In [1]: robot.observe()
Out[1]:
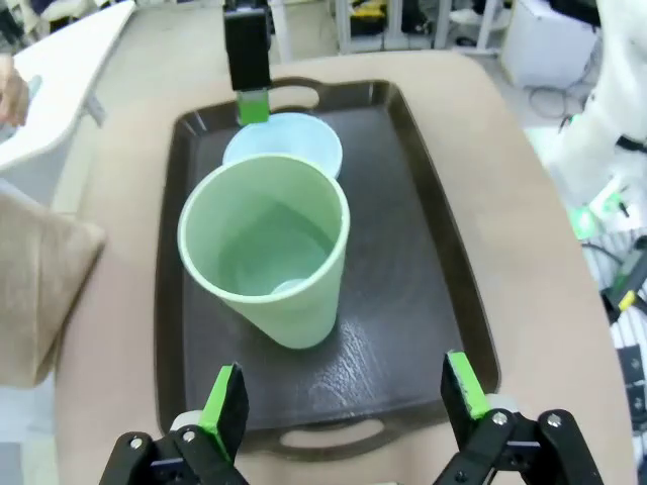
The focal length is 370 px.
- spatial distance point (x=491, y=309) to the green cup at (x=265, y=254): 21 cm
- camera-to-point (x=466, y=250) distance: 35 cm
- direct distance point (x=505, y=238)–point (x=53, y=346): 51 cm
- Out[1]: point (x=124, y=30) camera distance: 243 cm
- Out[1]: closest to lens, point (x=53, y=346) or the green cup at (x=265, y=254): The green cup at (x=265, y=254)
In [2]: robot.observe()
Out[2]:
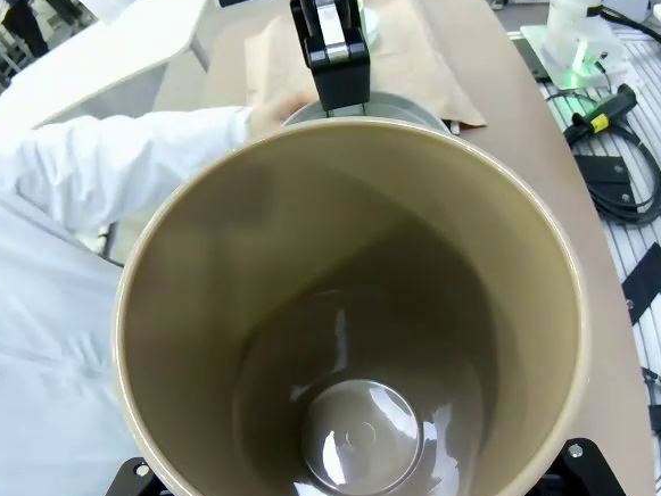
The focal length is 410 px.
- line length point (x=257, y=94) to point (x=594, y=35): 70 cm
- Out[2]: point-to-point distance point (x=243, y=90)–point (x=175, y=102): 168 cm
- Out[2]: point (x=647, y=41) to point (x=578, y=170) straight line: 70 cm
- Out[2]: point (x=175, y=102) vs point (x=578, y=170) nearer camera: Point (x=578, y=170)
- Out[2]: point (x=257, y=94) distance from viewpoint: 71 cm
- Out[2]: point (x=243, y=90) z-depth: 73 cm
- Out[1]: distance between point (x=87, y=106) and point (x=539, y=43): 202 cm
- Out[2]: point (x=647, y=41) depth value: 74 cm
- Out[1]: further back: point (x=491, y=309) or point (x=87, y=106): Point (x=87, y=106)
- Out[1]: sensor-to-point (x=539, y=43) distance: 148 cm
